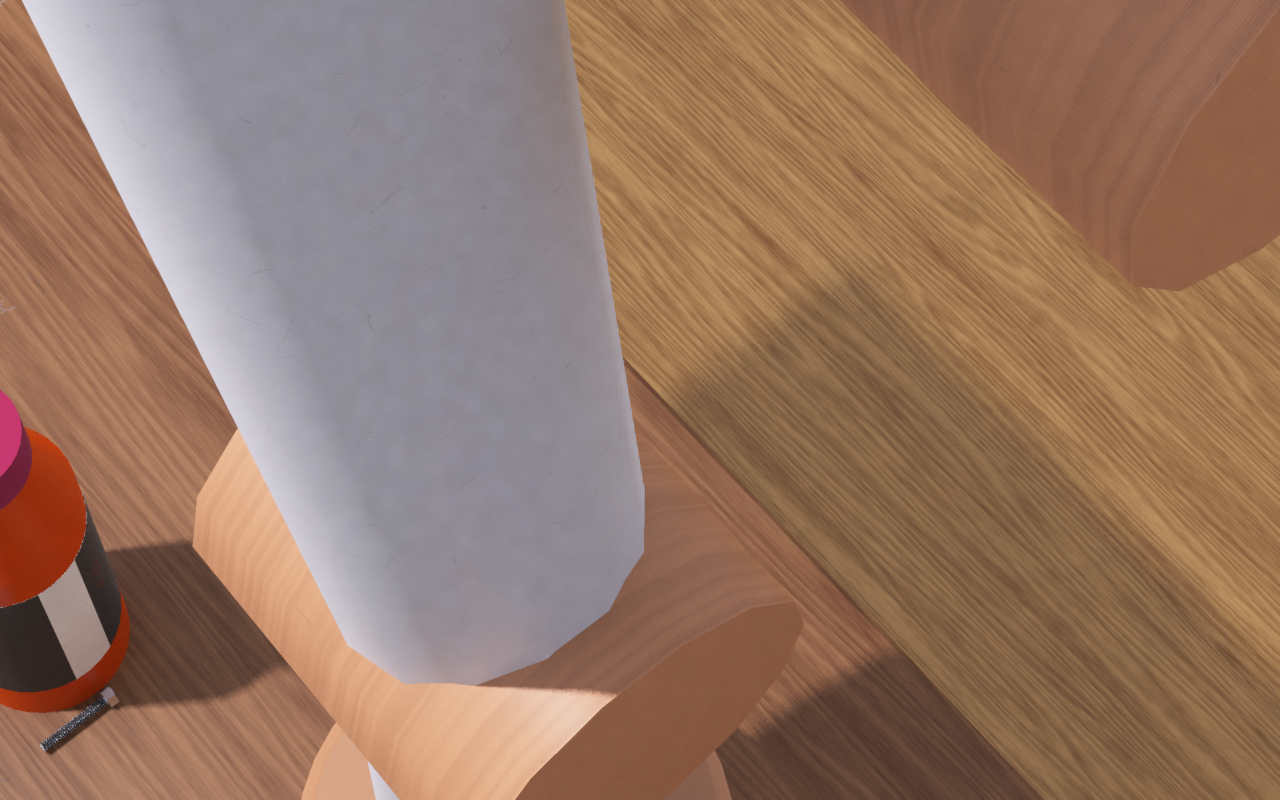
Say the depth of the bolt @ (x=81, y=718).
(A) 19.9 cm (B) 37.5 cm (C) 70.8 cm (D) 10.5 cm
C
Which is the closer of the two, the spot at (x=139, y=151) or the spot at (x=1237, y=330)?
(A) the spot at (x=139, y=151) (B) the spot at (x=1237, y=330)
A
What distance is the spot at (x=184, y=537) from the camera at?
(A) 73.5 cm (B) 39.3 cm
A
